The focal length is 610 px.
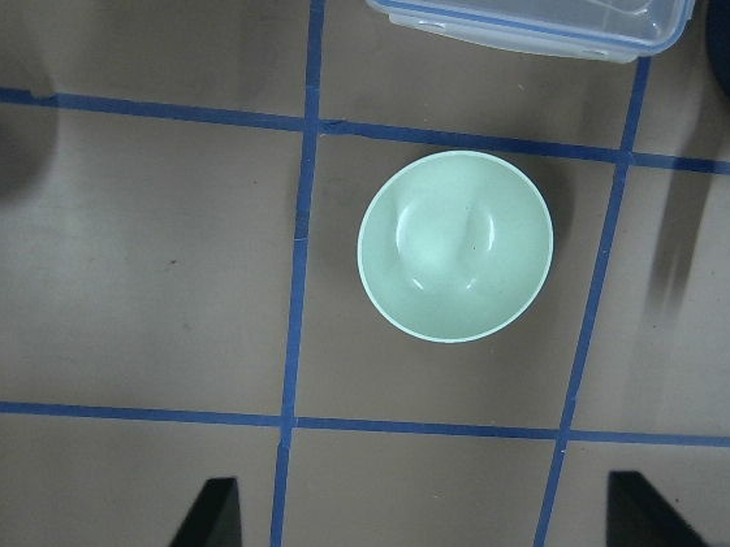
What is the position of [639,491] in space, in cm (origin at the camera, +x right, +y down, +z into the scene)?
(6.0, 4.7, 13.0)

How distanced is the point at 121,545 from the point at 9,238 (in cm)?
27.6

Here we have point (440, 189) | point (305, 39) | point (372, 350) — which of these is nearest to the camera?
point (305, 39)

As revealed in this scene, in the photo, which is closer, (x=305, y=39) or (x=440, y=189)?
(x=305, y=39)

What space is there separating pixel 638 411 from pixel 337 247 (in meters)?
0.299

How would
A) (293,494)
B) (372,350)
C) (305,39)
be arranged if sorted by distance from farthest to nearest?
(293,494) > (372,350) > (305,39)

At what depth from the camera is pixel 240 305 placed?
0.468 meters

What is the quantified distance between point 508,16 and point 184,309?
307 mm

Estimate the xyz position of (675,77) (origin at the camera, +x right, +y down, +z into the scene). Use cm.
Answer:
(22.9, -14.5, 44.0)

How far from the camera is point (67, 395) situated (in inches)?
18.88

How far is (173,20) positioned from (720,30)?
0.377m

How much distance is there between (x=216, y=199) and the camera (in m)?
0.443

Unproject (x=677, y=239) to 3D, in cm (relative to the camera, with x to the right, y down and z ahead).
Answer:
(24.9, -2.7, 47.7)

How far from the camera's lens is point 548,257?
0.415m

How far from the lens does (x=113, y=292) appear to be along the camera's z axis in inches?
18.05

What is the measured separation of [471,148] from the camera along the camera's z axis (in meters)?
0.446

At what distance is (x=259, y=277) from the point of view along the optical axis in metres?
0.463

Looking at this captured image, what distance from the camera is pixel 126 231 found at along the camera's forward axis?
1.462 feet

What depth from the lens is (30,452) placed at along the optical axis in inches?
19.37

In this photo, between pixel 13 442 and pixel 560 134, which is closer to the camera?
pixel 560 134

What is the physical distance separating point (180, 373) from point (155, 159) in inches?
6.61

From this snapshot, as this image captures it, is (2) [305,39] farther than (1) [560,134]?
No

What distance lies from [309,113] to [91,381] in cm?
26.8
